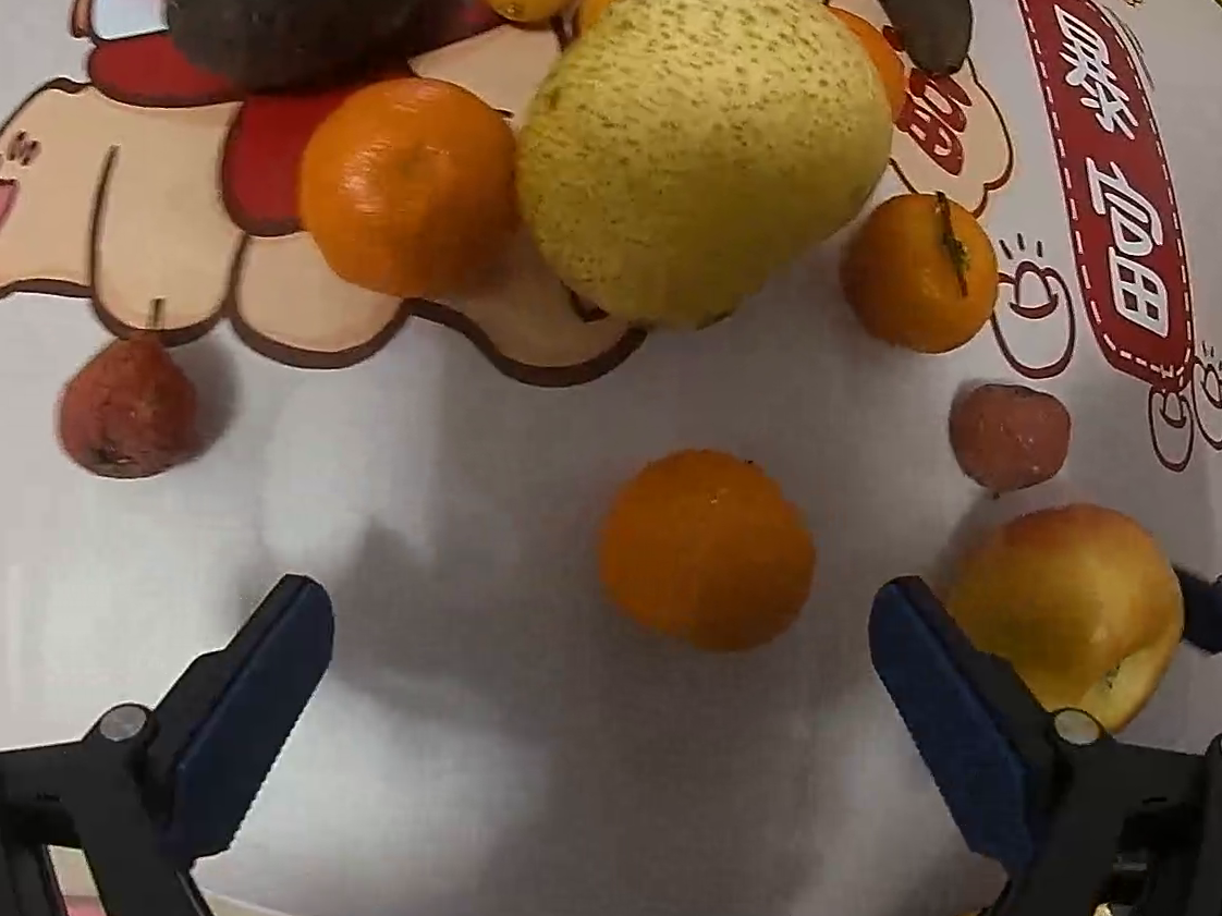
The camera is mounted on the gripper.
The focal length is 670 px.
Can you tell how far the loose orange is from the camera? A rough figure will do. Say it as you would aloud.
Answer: Eleven centimetres
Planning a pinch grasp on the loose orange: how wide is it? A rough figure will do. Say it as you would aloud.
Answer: Four centimetres
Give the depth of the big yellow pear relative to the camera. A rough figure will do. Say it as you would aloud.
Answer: Nine centimetres
